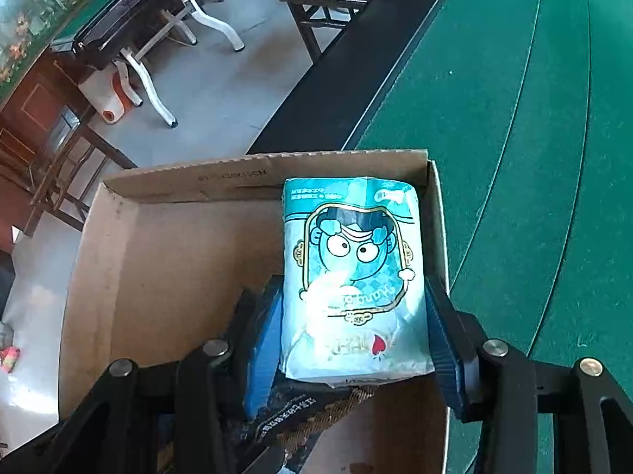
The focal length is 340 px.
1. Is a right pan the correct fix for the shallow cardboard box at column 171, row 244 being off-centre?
no
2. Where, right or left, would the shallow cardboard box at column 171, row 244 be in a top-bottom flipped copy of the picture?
left
